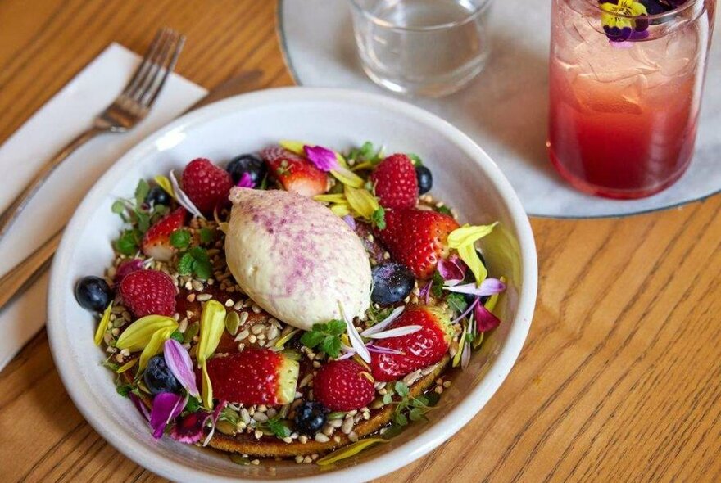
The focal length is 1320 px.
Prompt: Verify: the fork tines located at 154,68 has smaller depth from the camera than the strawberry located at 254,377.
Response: nope

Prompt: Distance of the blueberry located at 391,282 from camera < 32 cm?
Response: nope

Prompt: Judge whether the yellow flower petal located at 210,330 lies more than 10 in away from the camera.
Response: yep

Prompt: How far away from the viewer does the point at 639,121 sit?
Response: roughly 54.9 cm

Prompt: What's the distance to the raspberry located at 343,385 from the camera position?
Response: roughly 50.1 cm

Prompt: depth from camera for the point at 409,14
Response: roughly 65.2 cm

